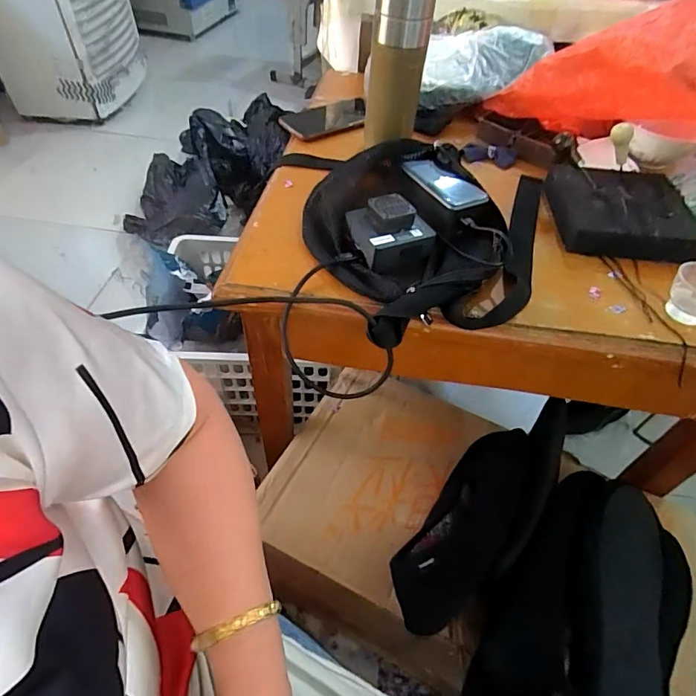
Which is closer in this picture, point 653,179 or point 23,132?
point 653,179

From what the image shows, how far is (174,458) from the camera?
308mm

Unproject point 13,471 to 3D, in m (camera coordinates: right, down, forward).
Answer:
(-0.120, 0.044, 0.164)

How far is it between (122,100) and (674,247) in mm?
2062

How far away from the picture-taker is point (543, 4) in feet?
2.50

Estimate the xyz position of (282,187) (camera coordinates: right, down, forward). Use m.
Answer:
(-0.082, -0.203, 0.573)

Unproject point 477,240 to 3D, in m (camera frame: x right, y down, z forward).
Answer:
(0.142, -0.118, 0.502)

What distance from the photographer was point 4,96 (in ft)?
5.85

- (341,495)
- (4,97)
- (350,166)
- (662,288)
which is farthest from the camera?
(4,97)

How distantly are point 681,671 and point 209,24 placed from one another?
283.5cm

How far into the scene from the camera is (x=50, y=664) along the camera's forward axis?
6.99 inches

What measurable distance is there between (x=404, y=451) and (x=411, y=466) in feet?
0.08

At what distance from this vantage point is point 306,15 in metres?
1.81

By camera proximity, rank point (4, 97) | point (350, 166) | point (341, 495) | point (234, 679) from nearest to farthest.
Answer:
point (234, 679) → point (350, 166) → point (341, 495) → point (4, 97)

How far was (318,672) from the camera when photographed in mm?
391

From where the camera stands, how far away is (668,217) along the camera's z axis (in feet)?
1.72

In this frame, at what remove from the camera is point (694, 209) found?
1.766 ft

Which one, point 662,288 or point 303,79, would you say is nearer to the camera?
point 662,288

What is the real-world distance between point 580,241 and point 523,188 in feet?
0.45

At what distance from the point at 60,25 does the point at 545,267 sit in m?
1.87

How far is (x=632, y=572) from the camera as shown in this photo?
483 mm

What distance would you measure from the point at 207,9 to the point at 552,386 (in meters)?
2.54
